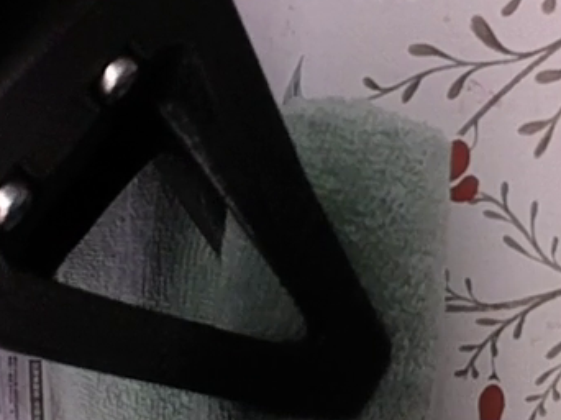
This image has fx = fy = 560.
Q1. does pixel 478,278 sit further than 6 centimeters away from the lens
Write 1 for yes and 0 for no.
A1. 1

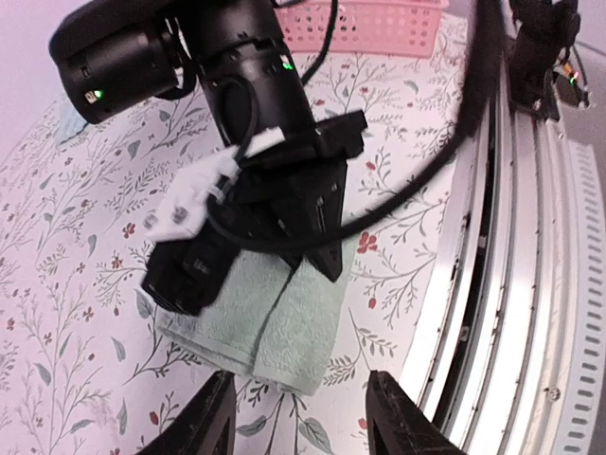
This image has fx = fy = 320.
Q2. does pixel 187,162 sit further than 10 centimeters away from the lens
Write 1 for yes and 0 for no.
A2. 1

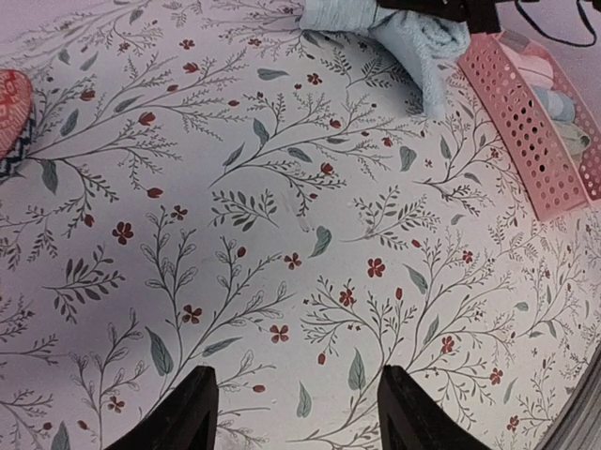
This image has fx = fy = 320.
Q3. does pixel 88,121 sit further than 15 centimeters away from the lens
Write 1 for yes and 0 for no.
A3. 1

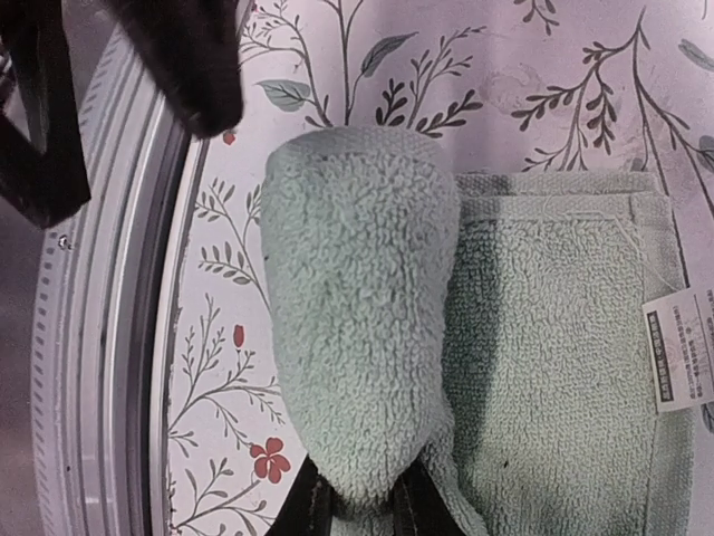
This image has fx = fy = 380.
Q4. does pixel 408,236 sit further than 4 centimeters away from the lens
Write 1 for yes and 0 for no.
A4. 1

